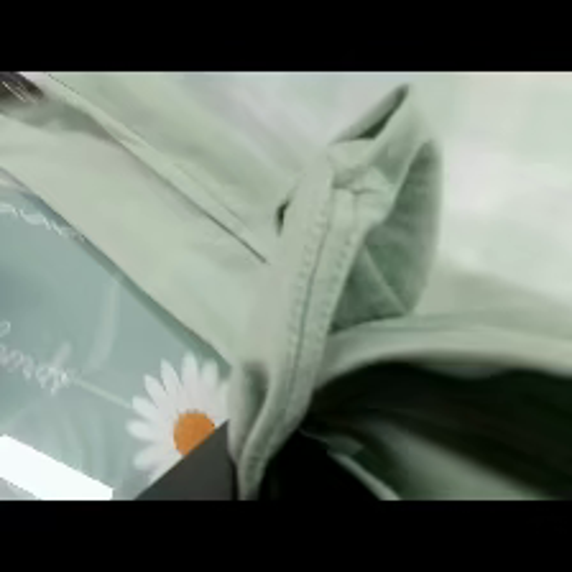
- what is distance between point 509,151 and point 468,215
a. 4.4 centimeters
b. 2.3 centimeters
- a. 4.4 centimeters
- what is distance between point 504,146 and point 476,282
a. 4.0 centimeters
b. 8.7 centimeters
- b. 8.7 centimeters
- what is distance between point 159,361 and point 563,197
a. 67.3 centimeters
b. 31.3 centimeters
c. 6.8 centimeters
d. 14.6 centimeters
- b. 31.3 centimeters
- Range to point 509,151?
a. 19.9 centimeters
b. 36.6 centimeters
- b. 36.6 centimeters
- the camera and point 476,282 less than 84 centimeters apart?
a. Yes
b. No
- a. Yes
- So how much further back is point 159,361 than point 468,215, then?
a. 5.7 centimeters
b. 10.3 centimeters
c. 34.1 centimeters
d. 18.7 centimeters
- b. 10.3 centimeters
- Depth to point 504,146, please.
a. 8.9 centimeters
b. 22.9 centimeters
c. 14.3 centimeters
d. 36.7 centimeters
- d. 36.7 centimeters
